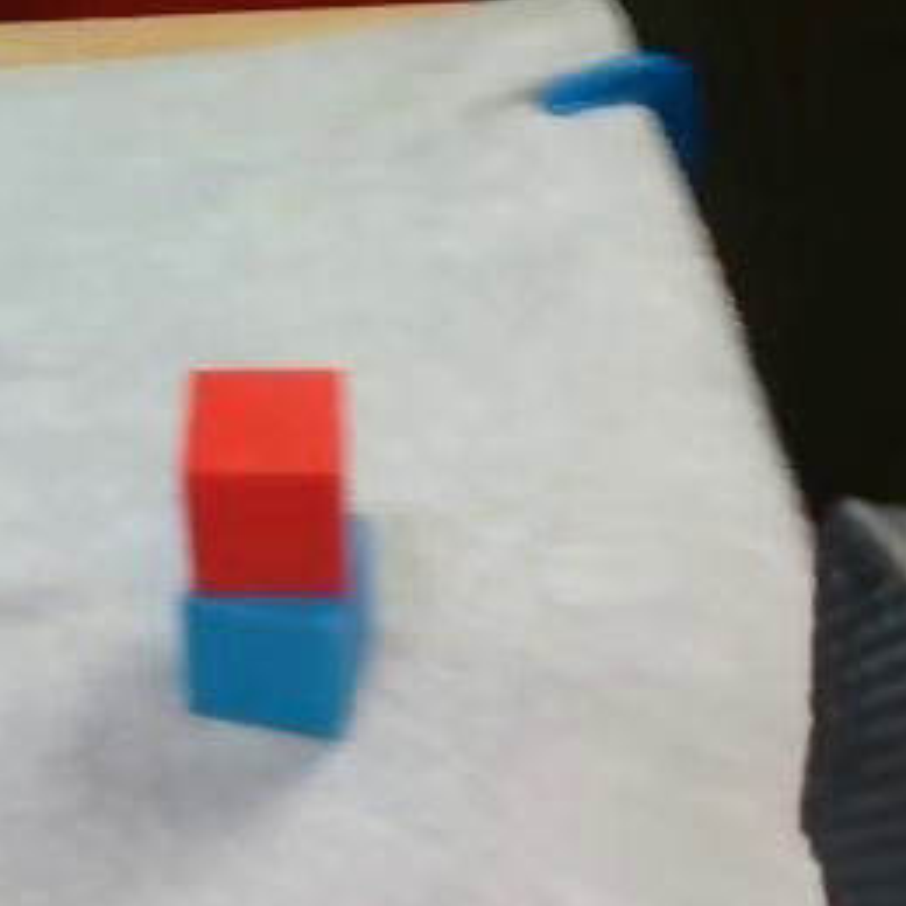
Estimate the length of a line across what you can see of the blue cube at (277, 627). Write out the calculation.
Actual size ≈ 4.7 cm
Edges: (183, 627), (369, 627)
Size in the image = 369 − 183 = 186 px
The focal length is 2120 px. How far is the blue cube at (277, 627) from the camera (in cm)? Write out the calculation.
Depth = focal length × actual size ÷ size in the image = 2120 × 4.7 ÷ 186 = 53.6 cm
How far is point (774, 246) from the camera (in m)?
1.36
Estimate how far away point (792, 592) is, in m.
0.56
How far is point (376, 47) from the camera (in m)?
0.81
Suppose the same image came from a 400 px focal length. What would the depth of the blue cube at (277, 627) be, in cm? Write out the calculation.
Depth = focal length × actual size ÷ size in the image = 400 × 4.7 ÷ 186 = 10.1 cm
